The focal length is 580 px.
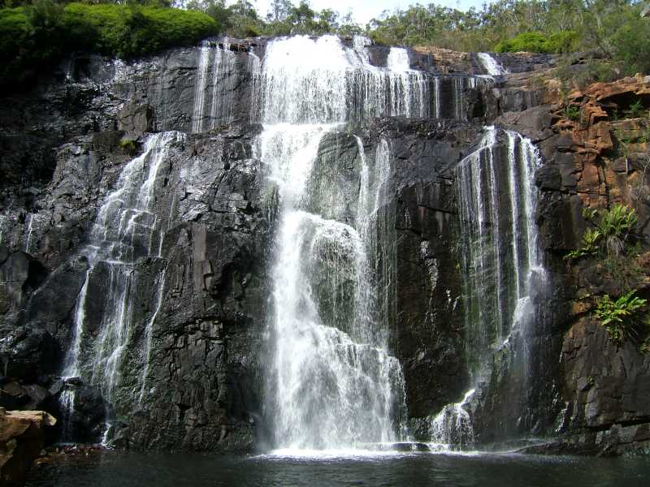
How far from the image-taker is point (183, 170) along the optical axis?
21.0 m

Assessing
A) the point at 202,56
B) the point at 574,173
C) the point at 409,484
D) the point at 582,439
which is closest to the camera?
the point at 409,484

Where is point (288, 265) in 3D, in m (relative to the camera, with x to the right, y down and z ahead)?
(-1.21, 0.70, 18.77)

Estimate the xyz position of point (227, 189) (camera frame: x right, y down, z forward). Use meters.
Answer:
(-3.39, -1.87, 19.94)

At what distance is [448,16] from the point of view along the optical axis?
66375 mm

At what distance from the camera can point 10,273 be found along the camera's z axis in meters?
18.0

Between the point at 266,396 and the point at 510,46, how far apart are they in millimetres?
29922

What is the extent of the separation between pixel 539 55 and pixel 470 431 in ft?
72.3

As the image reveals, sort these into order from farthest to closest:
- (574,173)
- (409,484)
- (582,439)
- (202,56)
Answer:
(202,56)
(574,173)
(582,439)
(409,484)

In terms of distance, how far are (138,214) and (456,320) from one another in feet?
36.8

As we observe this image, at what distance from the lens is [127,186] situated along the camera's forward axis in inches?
827

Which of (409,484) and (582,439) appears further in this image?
(582,439)

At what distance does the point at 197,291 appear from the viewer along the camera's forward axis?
675 inches

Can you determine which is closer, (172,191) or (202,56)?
(172,191)

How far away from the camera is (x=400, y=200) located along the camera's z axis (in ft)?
61.7

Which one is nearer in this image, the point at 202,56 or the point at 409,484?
the point at 409,484

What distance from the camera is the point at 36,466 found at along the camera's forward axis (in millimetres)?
13016

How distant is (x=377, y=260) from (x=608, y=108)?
1111 centimetres

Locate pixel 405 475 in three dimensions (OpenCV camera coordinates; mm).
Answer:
(1748, 5016, 12445)

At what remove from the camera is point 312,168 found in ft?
67.2

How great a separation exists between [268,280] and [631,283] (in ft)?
36.5

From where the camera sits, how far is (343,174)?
20156 mm

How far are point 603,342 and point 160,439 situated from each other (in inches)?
514
